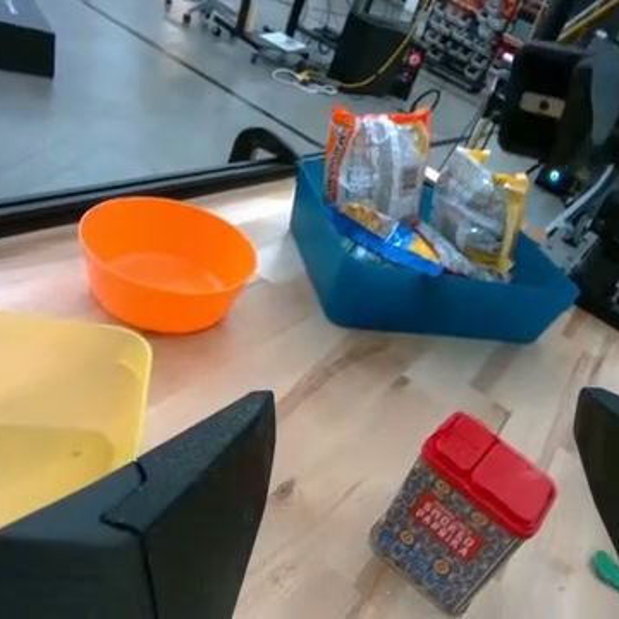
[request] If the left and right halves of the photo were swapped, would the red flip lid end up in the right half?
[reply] no
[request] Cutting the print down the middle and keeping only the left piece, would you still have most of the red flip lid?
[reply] no
